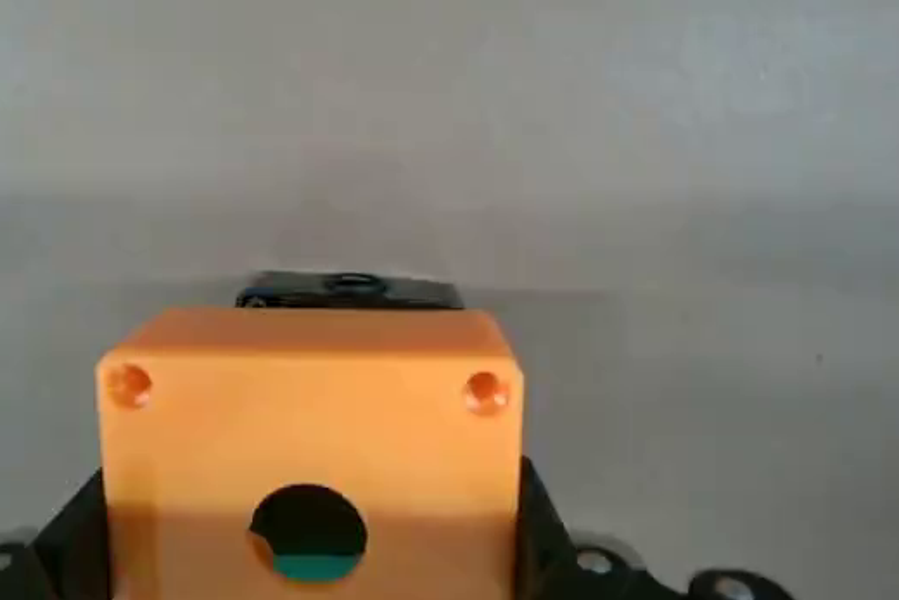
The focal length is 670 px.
State the distance between the gripper fingertips and the orange button box at 308,481. [cm]
3.8
